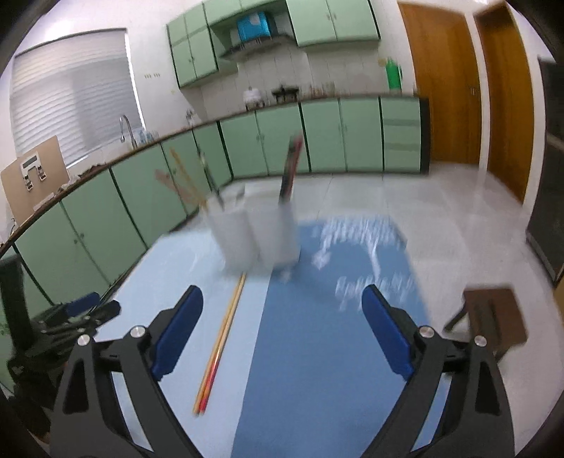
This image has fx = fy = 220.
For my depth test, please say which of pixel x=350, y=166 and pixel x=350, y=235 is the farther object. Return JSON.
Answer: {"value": "pixel x=350, y=166"}
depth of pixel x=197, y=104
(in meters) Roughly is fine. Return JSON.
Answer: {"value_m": 2.4}
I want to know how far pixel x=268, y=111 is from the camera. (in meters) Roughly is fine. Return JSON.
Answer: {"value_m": 1.9}
